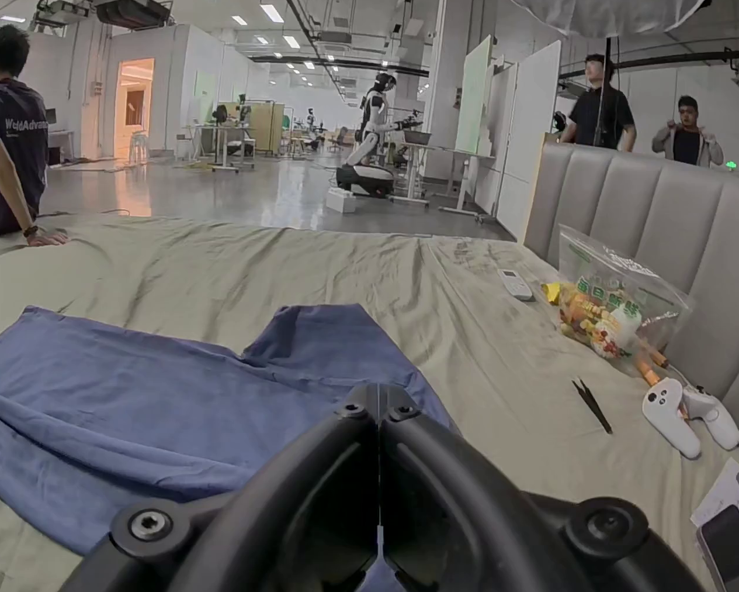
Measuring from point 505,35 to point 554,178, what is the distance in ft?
21.49

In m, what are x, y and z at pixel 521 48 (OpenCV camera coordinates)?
(3.112, -4.895, 4.918)

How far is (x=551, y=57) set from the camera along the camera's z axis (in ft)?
6.14

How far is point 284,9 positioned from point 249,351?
799.5cm

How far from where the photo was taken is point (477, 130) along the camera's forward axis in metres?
3.31

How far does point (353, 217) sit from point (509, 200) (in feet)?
4.95

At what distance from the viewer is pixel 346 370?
1.364 ft

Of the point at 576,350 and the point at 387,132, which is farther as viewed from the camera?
the point at 387,132

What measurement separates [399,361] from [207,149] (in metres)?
6.97

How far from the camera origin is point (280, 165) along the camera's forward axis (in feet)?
18.20

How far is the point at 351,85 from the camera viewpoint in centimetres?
592.2

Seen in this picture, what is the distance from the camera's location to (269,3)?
16.077 feet

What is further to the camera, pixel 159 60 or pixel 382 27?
pixel 382 27

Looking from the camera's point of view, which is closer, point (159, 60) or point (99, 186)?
point (99, 186)

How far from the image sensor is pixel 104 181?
365.7 cm

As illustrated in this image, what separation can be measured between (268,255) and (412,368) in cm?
45.7

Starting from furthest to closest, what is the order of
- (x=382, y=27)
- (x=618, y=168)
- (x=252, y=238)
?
(x=382, y=27)
(x=252, y=238)
(x=618, y=168)

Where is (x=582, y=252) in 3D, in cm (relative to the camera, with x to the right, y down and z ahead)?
(33.4, -5.8, 44.6)

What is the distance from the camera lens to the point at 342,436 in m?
0.08

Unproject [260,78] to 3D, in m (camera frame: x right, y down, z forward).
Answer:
(-2.432, -4.595, 5.838)

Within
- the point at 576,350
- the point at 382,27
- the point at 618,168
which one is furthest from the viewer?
the point at 382,27

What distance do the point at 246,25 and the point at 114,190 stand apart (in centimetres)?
519.3

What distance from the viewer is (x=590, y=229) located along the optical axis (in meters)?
0.67
